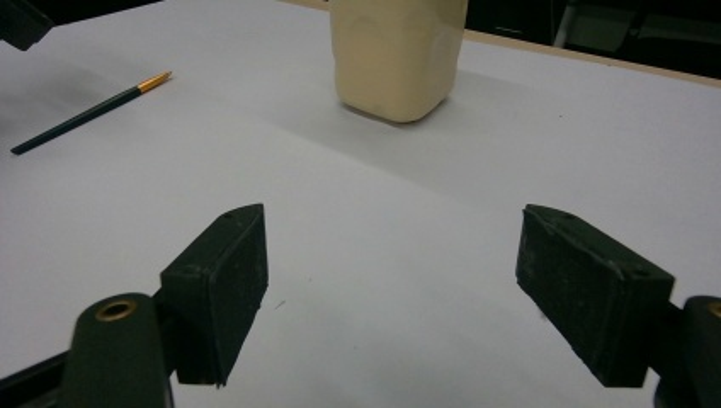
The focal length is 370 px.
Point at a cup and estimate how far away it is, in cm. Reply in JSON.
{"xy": [398, 55], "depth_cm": 24.8}
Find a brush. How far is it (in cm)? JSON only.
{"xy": [89, 113], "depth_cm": 30.7}
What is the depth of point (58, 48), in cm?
42.5
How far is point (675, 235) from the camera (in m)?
0.201
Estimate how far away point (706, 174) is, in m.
0.239
